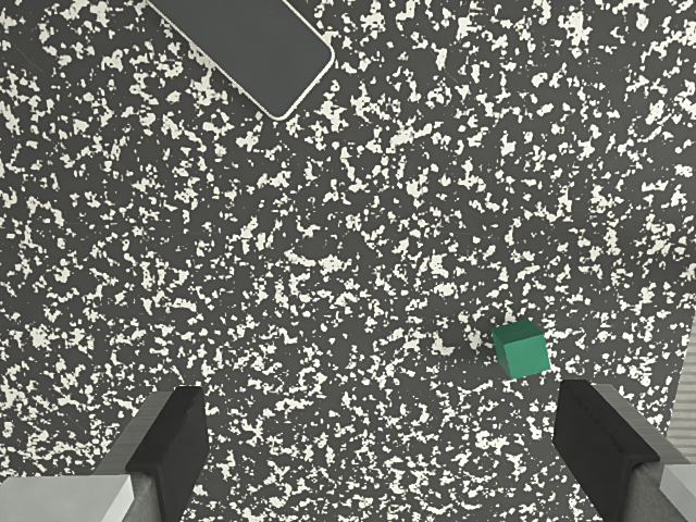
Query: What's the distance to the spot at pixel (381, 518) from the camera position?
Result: About 18.3 inches.
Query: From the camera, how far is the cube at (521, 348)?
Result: About 15.0 inches.
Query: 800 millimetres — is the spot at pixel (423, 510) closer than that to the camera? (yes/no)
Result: Yes.
